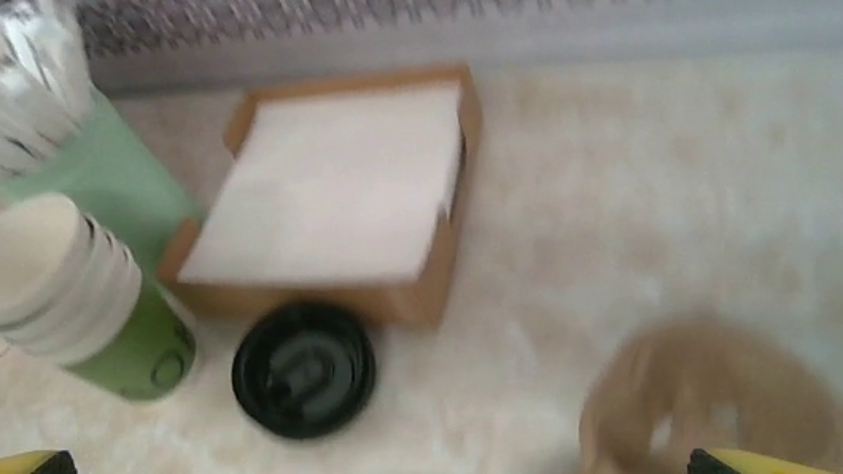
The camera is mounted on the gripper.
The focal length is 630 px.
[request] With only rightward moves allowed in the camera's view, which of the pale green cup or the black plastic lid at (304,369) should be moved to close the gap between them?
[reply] the pale green cup
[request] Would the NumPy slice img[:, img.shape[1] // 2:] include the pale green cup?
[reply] no
